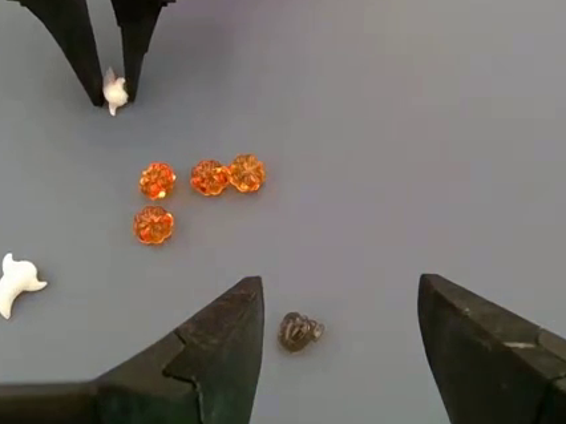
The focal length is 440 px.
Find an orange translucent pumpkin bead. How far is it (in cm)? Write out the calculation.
Location: (154, 218)
Opposite edges: (134, 225), (173, 225)
Size in pixels = 173 - 134 = 39 px
Actual size ≈ 2.2 cm
Distance = focal length * actual size / size in pixels = 440 * 2.2 / 39 = 24.8 cm
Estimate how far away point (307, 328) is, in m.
0.232
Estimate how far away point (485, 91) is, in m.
0.308
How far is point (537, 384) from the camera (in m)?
0.060
